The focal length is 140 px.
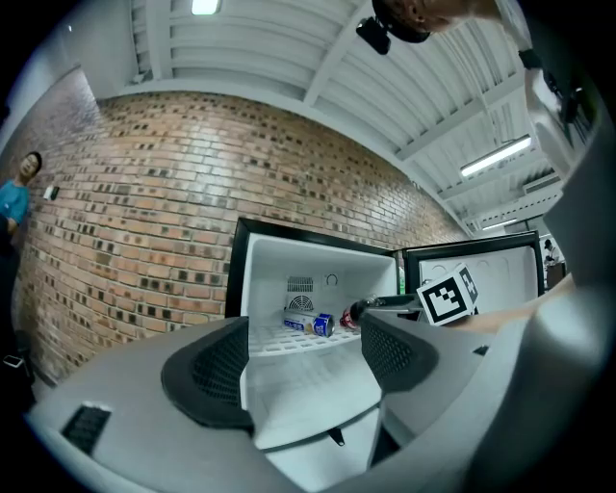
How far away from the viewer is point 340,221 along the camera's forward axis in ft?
3.130

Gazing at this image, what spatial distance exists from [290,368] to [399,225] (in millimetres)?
1479

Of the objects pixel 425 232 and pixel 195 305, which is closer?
pixel 195 305

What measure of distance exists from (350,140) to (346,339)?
1680 mm

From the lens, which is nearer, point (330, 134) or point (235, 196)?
point (235, 196)

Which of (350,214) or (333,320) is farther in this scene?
(350,214)

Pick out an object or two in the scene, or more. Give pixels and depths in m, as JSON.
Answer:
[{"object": "blue label", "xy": [310, 323], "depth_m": 0.323}]

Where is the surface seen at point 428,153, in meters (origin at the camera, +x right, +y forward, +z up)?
(1.904, 1.616, 1.392)

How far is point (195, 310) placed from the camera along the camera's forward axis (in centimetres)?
52.0

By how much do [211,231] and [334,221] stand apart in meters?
0.717

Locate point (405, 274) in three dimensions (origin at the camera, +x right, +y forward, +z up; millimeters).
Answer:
(262, 330, -82)

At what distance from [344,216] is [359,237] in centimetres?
19.1

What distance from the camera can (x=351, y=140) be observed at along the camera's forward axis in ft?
4.248

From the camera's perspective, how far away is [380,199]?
4.066ft

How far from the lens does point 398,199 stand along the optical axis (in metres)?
1.417

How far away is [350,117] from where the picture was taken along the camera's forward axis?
144.0 centimetres

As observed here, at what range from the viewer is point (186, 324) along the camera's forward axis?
0.486 meters

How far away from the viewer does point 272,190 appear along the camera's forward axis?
794 mm
